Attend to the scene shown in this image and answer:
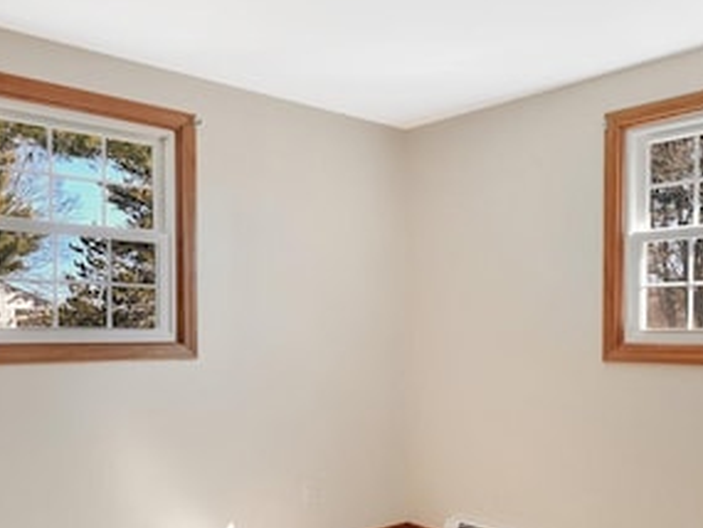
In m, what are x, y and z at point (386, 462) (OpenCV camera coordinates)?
(0.23, 1.27, 4.53)

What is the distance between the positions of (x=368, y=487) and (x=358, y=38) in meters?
2.59

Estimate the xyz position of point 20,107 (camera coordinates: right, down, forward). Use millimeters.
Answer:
(-1432, -665, 3422)

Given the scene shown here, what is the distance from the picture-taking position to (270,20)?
3224mm

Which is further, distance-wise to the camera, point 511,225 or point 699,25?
point 511,225

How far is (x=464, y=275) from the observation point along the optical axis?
172 inches

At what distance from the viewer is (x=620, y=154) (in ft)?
11.9

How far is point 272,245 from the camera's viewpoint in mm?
4149

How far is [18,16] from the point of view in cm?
325

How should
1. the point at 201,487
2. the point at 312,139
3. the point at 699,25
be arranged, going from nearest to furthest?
the point at 699,25, the point at 201,487, the point at 312,139

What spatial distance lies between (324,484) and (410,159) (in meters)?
2.13

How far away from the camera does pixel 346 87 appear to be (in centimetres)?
407

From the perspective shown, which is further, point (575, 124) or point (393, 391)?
point (393, 391)

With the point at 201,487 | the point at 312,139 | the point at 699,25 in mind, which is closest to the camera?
the point at 699,25

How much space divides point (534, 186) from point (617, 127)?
0.56 metres

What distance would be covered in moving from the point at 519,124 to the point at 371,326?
1.48 m

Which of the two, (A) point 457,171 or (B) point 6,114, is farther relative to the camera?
(A) point 457,171

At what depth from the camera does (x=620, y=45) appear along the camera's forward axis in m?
3.38

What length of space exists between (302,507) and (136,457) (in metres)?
1.05

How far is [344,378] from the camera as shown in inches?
172

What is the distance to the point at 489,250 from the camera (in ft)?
13.9

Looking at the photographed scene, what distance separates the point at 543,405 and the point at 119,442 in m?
2.18

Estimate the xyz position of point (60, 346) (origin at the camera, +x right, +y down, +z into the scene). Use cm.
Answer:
(-130, 39, 339)
